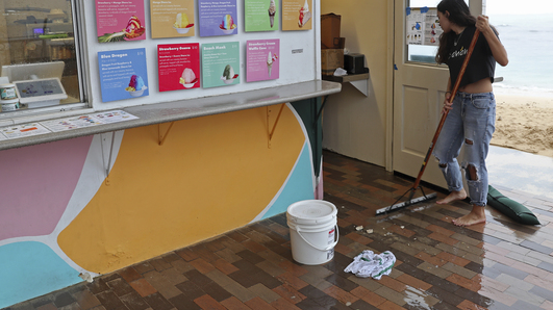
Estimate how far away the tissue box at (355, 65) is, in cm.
579.3
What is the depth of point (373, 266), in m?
3.539
